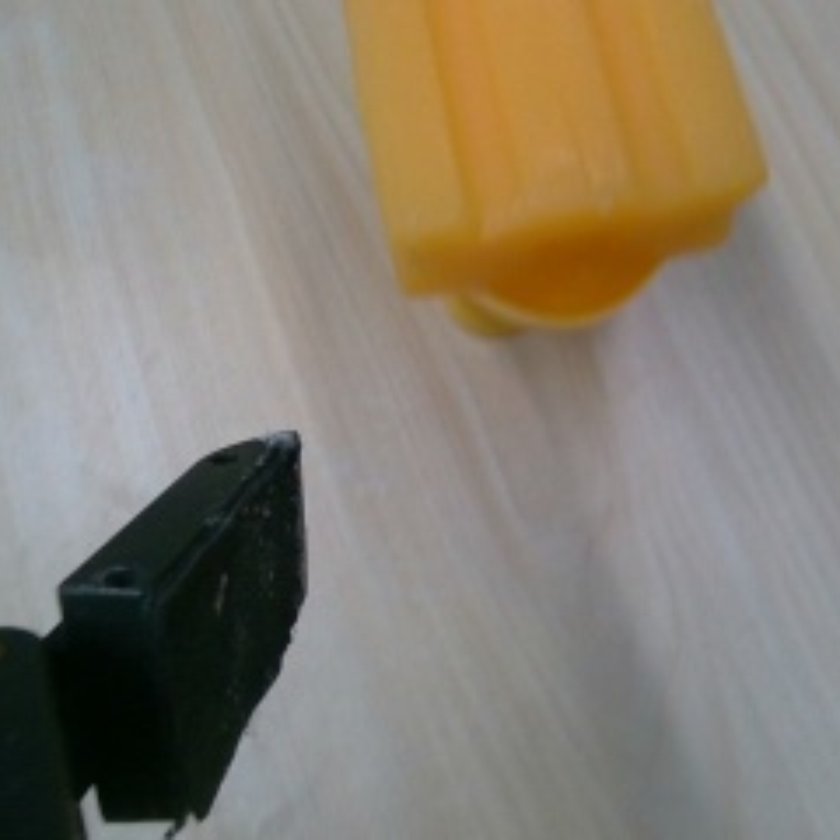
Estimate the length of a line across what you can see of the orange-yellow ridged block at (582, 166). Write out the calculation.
Physical span ~ 7.1 cm
Endpoints: (376, 166), (764, 166)
Span in pixels = 764 - 376 = 388 px
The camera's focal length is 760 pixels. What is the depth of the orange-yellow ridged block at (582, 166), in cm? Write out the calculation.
Depth = focal length * physical span / span in pixels = 760 * 7.1 / 388 = 13.9 cm
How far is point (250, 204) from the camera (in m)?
0.227
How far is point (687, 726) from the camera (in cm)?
19.4
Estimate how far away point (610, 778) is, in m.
0.190
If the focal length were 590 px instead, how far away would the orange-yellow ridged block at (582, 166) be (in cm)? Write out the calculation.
Depth = focal length * physical span / span in pixels = 590 * 7.1 / 388 = 10.8 cm
